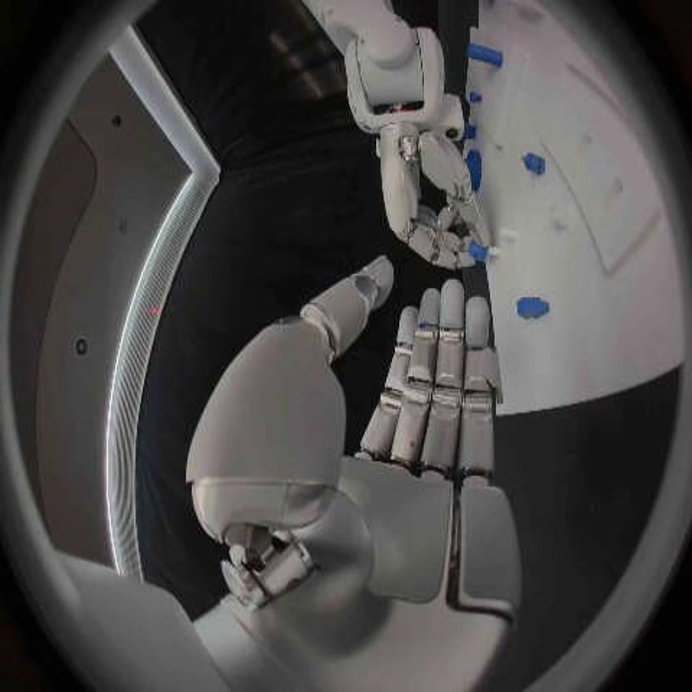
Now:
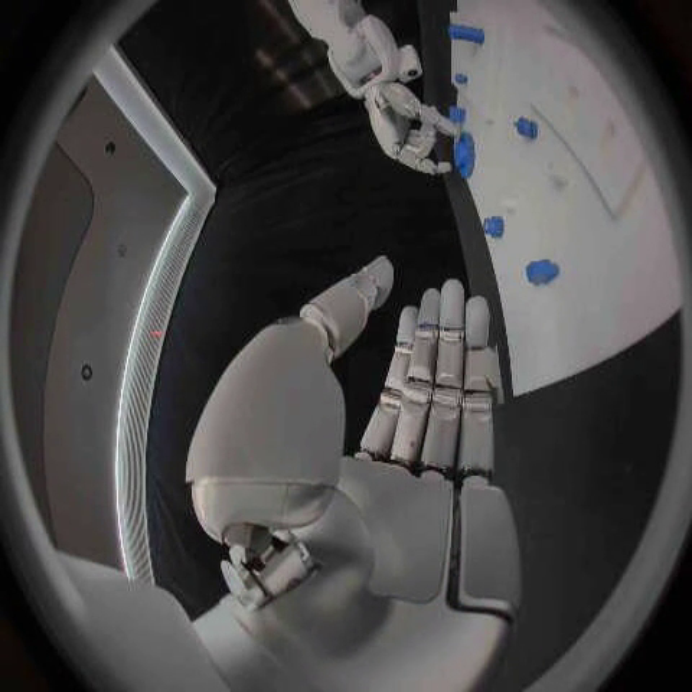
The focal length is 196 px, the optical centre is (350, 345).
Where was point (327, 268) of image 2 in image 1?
[327, 264]
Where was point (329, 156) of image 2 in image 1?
[336, 149]
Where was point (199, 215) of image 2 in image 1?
[202, 195]
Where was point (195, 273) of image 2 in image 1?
[194, 254]
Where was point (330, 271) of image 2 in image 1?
[330, 267]
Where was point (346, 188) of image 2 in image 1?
[351, 183]
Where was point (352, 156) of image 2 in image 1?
[359, 151]
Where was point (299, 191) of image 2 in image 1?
[303, 181]
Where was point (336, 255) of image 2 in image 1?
[336, 251]
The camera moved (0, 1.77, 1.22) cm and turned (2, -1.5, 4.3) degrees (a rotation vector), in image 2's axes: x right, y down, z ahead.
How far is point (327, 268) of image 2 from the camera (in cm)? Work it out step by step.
In image 1: (327, 264)
Lens distortion: too large to triangulate
Estimated depth ≈ 77.9 cm
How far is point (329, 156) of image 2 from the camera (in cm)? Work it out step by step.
In image 1: (336, 149)
Lens distortion: small
Without the rotation = (336, 149) rotated by (-2, 1.5, -4.3) degrees = (328, 164)
Shift in y = 164 − 156 = 8 px, too small to triangulate
Estimated depth ≈ 101.4 cm
